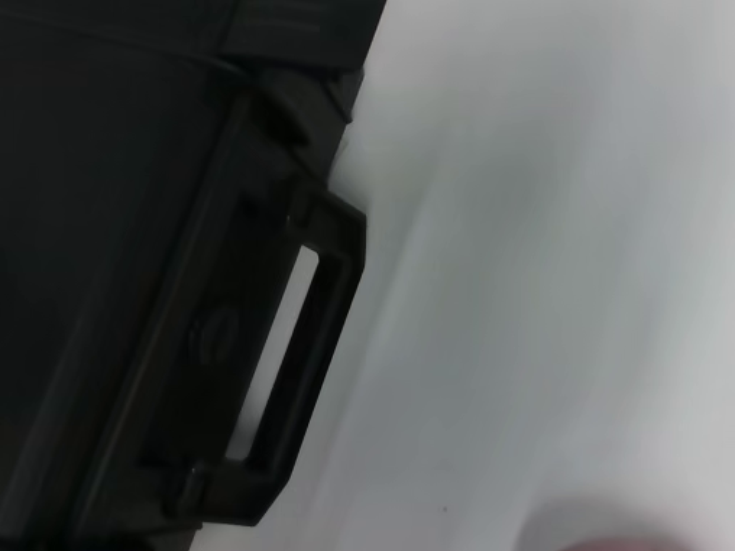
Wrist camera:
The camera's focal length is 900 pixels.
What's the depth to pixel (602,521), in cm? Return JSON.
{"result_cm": 32.8}
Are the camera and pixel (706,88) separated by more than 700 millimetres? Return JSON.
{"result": false}
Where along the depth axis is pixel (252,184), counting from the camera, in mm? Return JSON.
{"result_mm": 281}
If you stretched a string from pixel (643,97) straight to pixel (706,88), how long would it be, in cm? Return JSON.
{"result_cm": 2.3}
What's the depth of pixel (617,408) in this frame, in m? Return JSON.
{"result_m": 0.331}
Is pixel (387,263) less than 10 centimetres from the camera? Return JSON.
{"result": false}
